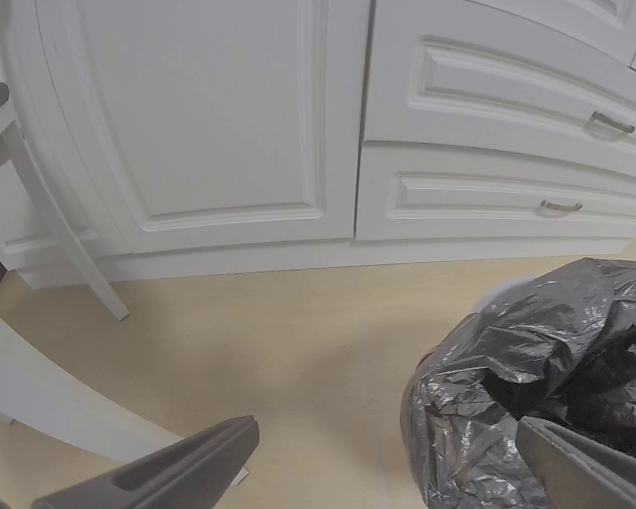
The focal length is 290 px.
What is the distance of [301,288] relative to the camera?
1.734 ft

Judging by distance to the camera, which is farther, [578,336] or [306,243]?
[306,243]

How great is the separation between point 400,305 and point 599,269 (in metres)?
0.354

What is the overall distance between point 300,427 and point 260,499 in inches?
4.37

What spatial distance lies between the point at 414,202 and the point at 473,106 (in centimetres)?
17.2

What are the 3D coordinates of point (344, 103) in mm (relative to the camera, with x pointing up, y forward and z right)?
(183, 329, 26)

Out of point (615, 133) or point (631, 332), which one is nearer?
point (631, 332)

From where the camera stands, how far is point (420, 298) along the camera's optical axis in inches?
19.48

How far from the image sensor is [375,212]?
1.469 ft

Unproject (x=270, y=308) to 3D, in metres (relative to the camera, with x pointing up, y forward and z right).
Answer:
(-0.093, 0.503, -0.085)

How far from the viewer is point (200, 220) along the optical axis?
17.94 inches

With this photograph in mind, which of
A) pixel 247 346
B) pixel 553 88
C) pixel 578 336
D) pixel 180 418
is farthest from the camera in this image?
pixel 247 346

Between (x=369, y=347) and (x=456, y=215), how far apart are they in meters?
0.271

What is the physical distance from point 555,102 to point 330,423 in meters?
0.552

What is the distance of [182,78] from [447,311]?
1.729 ft

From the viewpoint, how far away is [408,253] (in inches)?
20.83

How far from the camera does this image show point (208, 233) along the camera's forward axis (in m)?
0.470

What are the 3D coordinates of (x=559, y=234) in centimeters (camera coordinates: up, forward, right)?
(5.5, 47.5, 51.1)

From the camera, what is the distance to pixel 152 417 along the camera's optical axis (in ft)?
1.234

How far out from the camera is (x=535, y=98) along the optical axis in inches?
11.28

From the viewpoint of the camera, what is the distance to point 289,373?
1.365 ft

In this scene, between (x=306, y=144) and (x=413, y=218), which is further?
(x=413, y=218)

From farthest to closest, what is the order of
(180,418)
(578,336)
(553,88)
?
(180,418), (553,88), (578,336)
